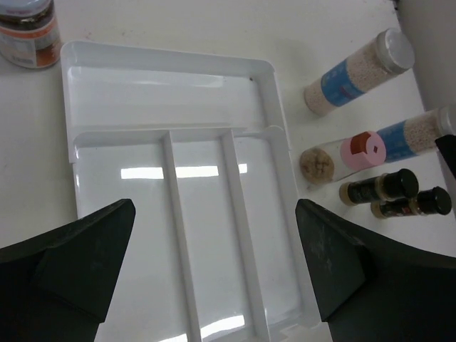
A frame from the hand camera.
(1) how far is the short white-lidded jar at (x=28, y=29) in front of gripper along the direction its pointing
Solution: 18.0 centimetres
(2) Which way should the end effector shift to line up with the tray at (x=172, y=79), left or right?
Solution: Left
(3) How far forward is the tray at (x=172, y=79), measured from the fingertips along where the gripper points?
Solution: 25.3 centimetres
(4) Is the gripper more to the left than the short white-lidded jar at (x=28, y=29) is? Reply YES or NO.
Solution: NO
